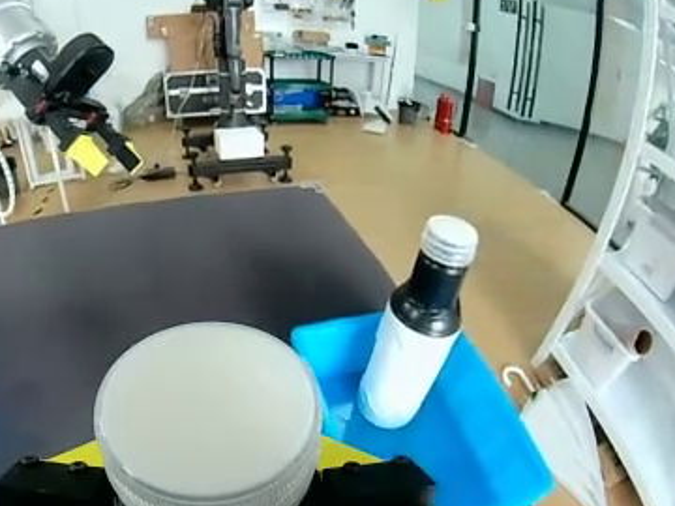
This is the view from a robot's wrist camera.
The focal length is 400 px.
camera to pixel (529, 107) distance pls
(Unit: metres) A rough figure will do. 3.4
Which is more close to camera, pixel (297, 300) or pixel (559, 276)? pixel (297, 300)
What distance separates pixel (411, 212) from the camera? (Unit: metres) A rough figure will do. 2.5
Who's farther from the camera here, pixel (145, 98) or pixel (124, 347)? pixel (145, 98)
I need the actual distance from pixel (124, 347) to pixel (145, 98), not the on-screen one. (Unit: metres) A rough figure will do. 3.9
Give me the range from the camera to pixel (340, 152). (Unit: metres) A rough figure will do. 3.2
